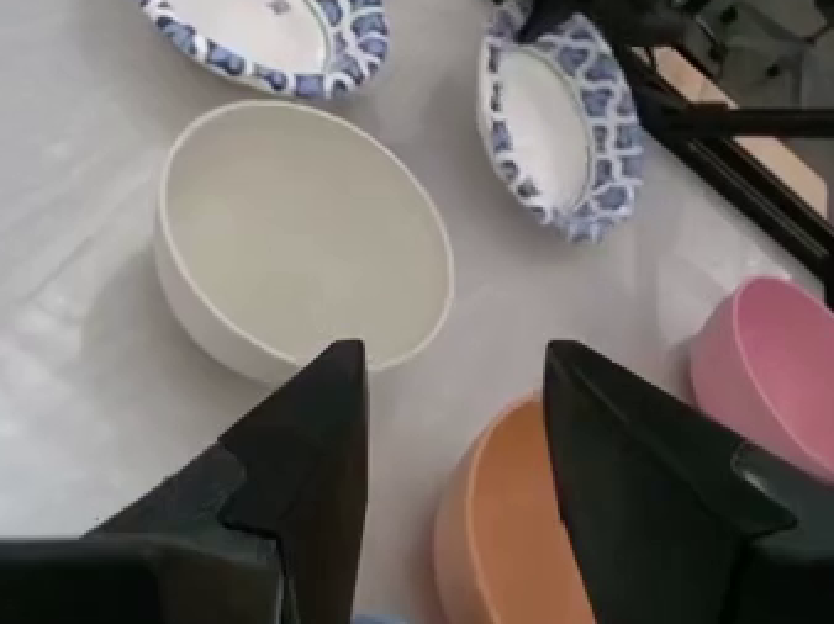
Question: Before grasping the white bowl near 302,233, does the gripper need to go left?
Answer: Yes.

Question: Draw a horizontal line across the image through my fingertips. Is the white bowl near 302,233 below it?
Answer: No.

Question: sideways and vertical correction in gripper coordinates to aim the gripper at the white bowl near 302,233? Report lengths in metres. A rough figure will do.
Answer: Left: 0.06 m; down: 0.11 m.

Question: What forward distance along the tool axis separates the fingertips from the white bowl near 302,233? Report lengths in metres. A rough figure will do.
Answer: 0.36 m.

